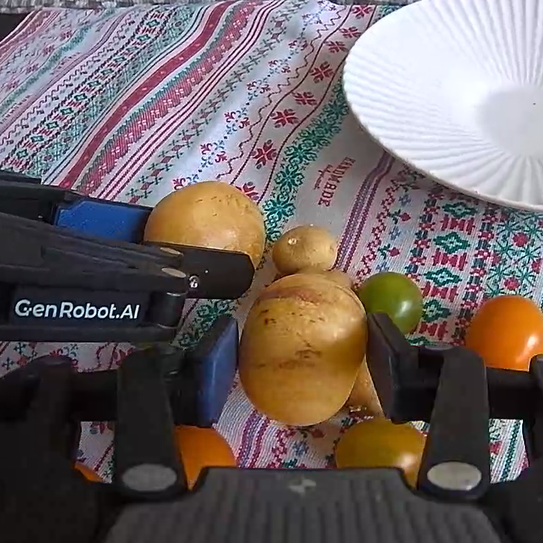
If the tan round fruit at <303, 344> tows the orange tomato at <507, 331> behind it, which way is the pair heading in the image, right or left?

left

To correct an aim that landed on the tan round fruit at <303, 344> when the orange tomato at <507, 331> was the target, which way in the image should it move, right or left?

right

